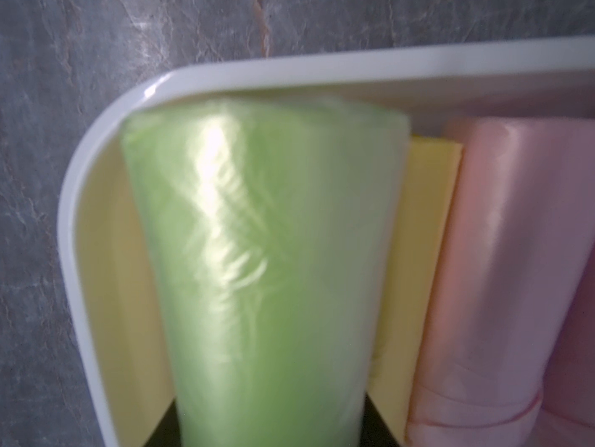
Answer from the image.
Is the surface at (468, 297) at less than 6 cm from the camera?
no

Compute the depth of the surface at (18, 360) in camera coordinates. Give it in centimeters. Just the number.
16.6

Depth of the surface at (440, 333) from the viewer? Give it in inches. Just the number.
4.1

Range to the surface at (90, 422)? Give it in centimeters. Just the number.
18.0

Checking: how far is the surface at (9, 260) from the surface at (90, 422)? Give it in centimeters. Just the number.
11.4

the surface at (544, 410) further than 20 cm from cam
no

